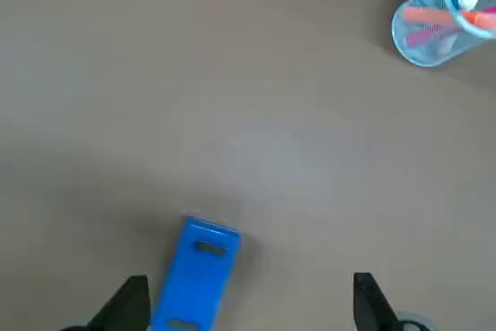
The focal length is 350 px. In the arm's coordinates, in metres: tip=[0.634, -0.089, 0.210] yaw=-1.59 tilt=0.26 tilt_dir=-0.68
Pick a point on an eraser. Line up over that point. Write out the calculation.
Eraser: pixel (199, 281)
Where the gripper would land: (234, 225)
Gap right in the image ≈ -0.032 m
Gap up in the image ≈ -0.047 m
Image right, in the arm's axes = (cos(yaw), sin(yaw)) = (cos(-1.59), sin(-1.59)) = (-0.019, -1.000)
Image up, in the arm's axes = (-sin(yaw), cos(yaw)) = (1.000, -0.019)
Move = gap right × image right + gap up × image up = -0.032 × (-0.019, -1.000) + (-0.047) × (1.000, -0.019) = (-0.046, 0.033) m
New position = tip + move = (0.634, -0.089) + (-0.046, 0.033) = (0.588, -0.056) m
Distance to move = √((-0.046)² + 0.033²) = 0.057 m
Lined up already (within 0.02 m)? 0.057 ≥ 0.02, so no
